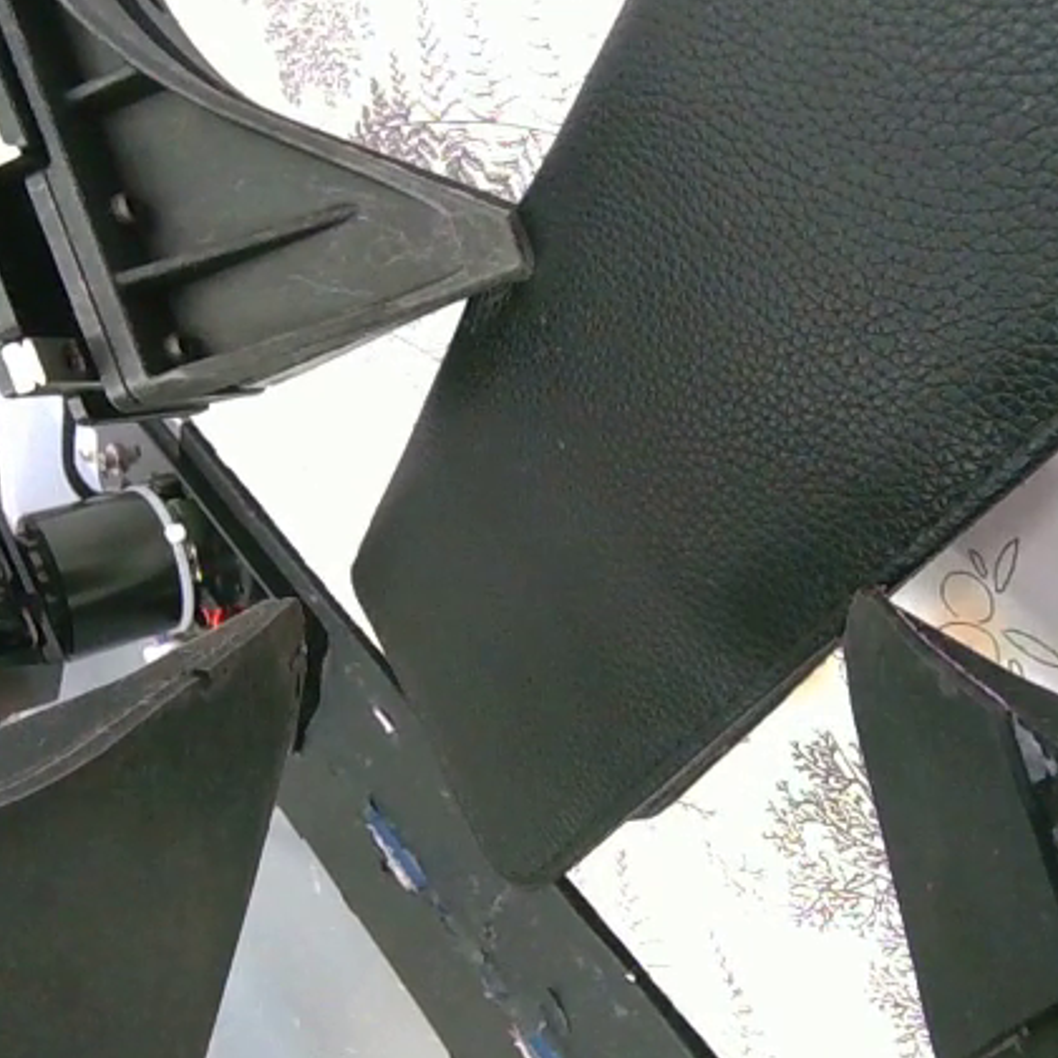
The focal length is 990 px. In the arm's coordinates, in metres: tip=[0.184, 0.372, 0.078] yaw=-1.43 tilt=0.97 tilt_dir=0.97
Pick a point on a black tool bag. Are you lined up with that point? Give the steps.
Black tool bag: at (920, 154)
Going straight down, the gripper lands at: (719, 569)
Offset right in the picture ≈ 0.029 m
Offset up in the picture ≈ 0.068 m
Picture right, in the arm's axes = (cos(yaw), sin(yaw)) = (cos(-1.43), sin(-1.43)) = (0.140, -0.990)
Picture up, in the arm's axes = (-sin(yaw), cos(yaw)) = (0.990, 0.140)
Move = offset right · picture right + offset up · picture up = 0.029 · (0.140, -0.990) + 0.068 · (0.990, 0.140) = (0.071, -0.019) m
Goal = tip + move = (0.184, 0.372) + (0.071, -0.019) = (0.255, 0.353) m
Distance to move = √(0.071² + (-0.019)²) = 0.073 m
Lined up (within 0.02 m)? 0.073 ≥ 0.02, so no
